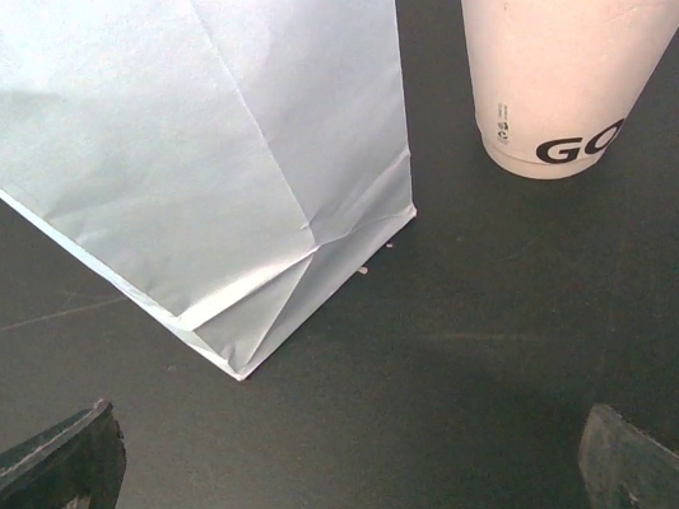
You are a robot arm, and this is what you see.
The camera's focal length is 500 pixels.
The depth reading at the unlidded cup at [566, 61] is 16.8 cm.
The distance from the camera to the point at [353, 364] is 21.2 cm.
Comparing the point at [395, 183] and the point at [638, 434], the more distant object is the point at [395, 183].
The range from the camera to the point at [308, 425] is 20.4 cm.
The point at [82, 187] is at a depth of 11.4 cm.
